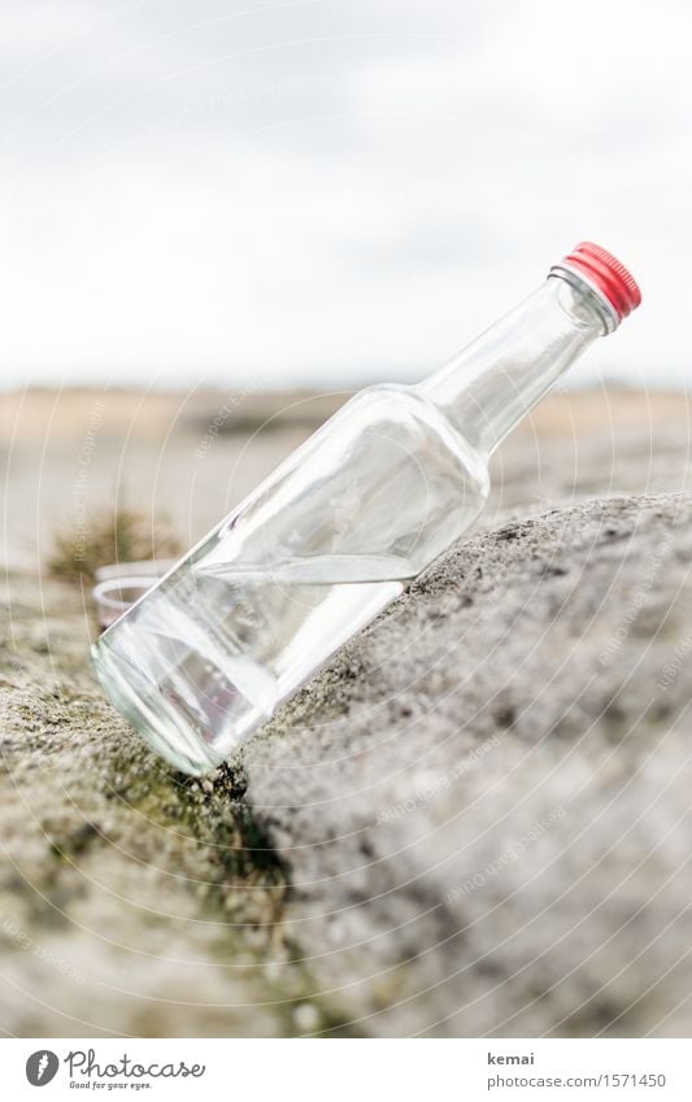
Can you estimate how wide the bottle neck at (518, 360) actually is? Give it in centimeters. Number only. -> 2.8
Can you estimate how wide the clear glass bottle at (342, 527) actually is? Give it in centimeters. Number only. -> 5.9
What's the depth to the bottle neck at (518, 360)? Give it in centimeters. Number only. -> 54.8
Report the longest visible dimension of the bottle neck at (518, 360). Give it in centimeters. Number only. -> 6.6
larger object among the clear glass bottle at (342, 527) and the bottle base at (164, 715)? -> clear glass bottle
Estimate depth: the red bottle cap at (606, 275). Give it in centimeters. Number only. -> 53.6
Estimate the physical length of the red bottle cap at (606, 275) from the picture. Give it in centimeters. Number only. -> 2.8
